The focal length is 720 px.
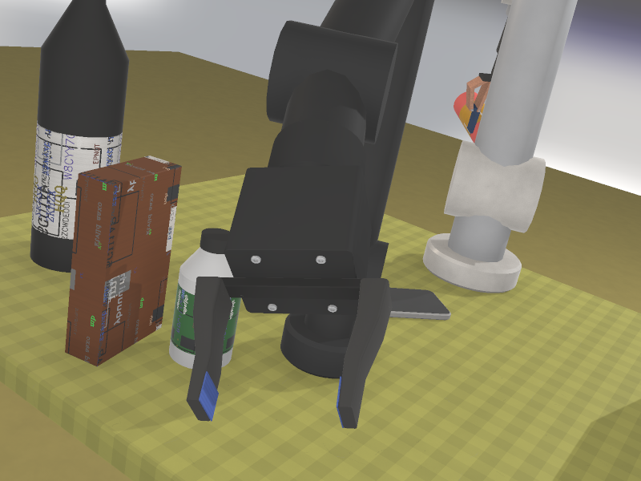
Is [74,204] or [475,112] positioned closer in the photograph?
[74,204]

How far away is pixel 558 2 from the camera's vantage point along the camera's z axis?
89.2 cm

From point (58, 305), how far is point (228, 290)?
401 millimetres

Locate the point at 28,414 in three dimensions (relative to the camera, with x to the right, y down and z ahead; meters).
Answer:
(-0.610, 0.364, 1.499)

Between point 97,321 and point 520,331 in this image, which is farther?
point 520,331

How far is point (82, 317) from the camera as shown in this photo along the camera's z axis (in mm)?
624

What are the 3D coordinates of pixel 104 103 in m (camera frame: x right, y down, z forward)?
(-0.222, -0.141, 0.737)

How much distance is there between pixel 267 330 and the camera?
755mm

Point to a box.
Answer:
(120, 256)

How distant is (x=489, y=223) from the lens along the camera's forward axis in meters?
0.96

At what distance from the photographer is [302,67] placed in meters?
0.46

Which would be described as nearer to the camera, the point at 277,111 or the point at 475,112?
the point at 277,111

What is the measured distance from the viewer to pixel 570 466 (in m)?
0.63

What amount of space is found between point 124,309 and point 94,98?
0.23 metres

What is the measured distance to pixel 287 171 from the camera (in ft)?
1.30

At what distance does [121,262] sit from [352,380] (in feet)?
1.14

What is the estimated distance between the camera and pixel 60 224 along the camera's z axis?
2.526ft

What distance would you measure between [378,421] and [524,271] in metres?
0.52
